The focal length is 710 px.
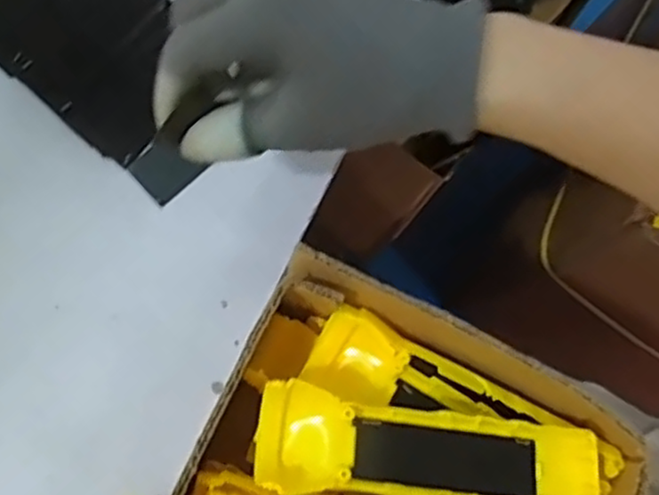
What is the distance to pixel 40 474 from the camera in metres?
0.36

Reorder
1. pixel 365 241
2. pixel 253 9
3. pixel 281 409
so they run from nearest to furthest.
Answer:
pixel 253 9
pixel 281 409
pixel 365 241

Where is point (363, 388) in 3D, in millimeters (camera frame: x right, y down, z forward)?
(18, 76, 387)

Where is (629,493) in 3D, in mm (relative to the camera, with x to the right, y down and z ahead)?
(144, 119, 360)

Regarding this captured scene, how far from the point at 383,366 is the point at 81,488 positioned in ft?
0.56

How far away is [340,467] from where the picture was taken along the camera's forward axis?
343 millimetres

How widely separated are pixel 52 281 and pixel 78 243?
25 mm

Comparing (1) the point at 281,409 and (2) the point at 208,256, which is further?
(2) the point at 208,256

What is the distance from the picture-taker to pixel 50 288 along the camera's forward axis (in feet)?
1.24

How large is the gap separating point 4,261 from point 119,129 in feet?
0.32

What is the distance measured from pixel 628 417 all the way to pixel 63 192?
1.272 feet

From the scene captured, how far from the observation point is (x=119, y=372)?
37.8 centimetres

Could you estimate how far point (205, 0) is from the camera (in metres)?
0.29

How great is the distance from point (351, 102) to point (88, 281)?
186mm

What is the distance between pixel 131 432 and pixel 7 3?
246mm

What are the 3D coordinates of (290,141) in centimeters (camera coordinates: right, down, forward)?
(-1.7, -4.4, 29.5)

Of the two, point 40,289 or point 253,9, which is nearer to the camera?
point 253,9

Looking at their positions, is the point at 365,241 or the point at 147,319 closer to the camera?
the point at 147,319

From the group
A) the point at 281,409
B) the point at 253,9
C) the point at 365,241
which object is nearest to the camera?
the point at 253,9

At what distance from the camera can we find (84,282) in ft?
1.25

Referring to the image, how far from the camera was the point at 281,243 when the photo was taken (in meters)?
0.40

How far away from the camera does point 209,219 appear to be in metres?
0.40

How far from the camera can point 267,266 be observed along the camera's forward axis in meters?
0.40
